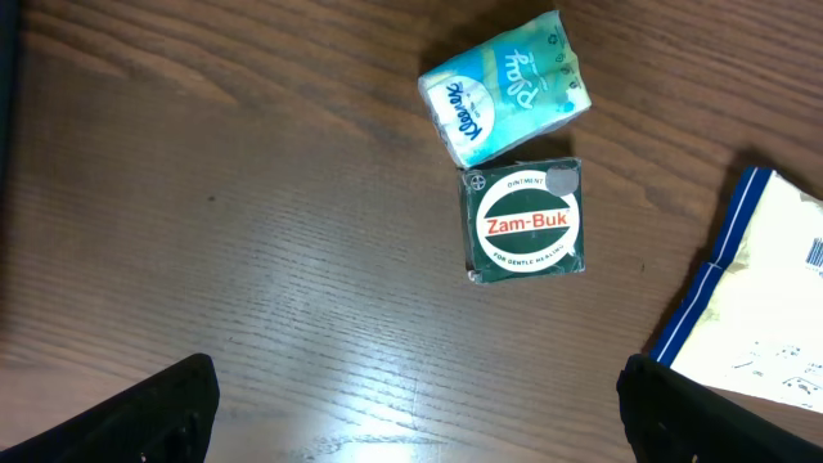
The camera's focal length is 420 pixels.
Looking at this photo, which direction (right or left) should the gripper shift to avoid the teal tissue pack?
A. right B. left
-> B
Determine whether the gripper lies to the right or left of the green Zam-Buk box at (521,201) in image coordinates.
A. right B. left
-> B
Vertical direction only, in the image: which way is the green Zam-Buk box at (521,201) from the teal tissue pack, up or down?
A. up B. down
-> B
